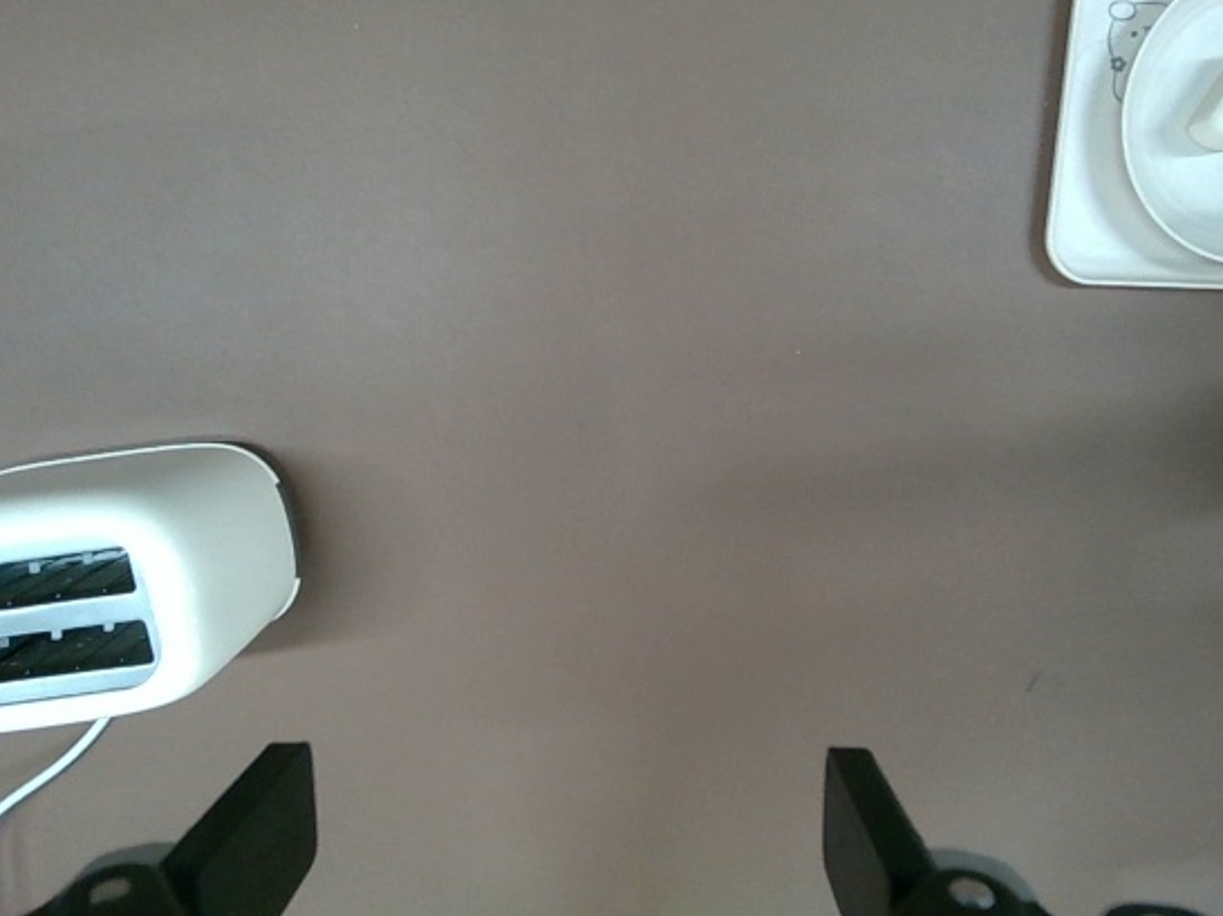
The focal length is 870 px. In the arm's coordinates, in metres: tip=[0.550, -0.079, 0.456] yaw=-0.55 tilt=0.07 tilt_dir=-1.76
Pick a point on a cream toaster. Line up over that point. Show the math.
Cream toaster: pixel (88, 594)
Where the gripper would land: (591, 457)
Offset right in the picture ~ -0.287 m
Offset up in the picture ~ -0.053 m
Picture right, in the arm's axes = (cos(yaw), sin(yaw)) = (cos(-0.55), sin(-0.55)) = (0.853, -0.523)
Picture up, in the arm's axes = (-sin(yaw), cos(yaw)) = (0.523, 0.853)
Move = offset right * picture right + offset up * picture up = -0.287 * (0.853, -0.523) + (-0.053) * (0.523, 0.853) = (-0.273, 0.105) m
New position = tip + move = (0.550, -0.079) + (-0.273, 0.105) = (0.277, 0.026) m
Distance to move = sqrt((-0.273)**2 + 0.105**2) = 0.292 m
Already lined up (within 0.02 m)? 0.292 >= 0.02, so no
